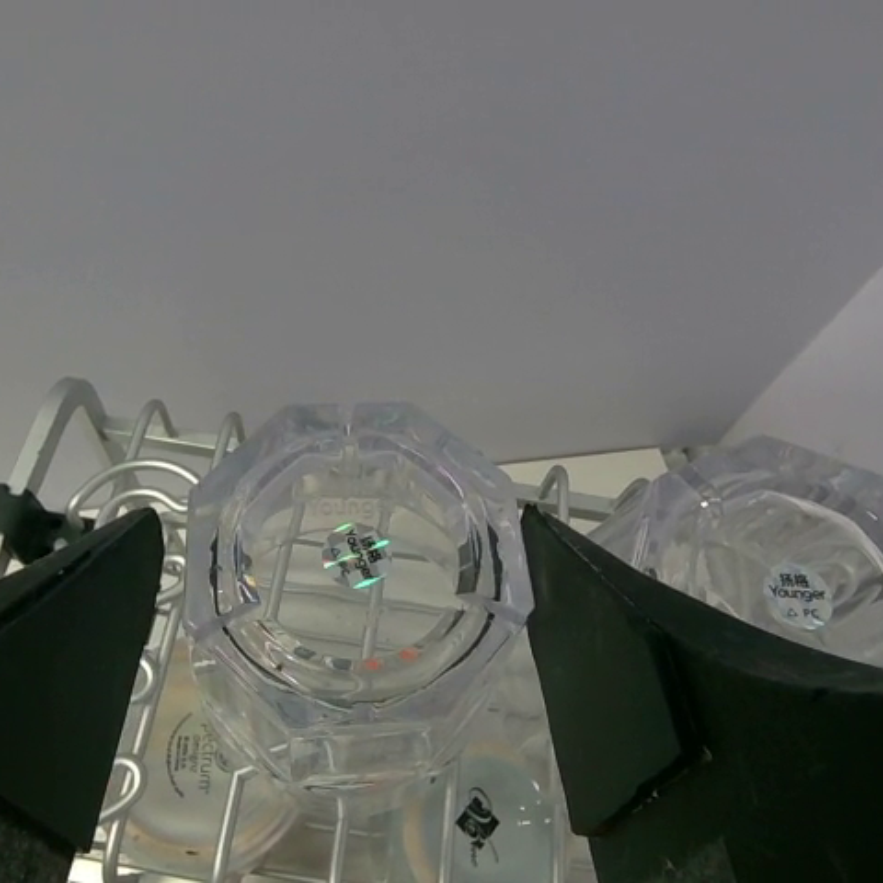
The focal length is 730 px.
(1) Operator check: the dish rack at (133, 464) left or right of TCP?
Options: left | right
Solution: left
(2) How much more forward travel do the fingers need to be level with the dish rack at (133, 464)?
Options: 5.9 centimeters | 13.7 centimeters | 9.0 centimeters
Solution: 5.9 centimeters
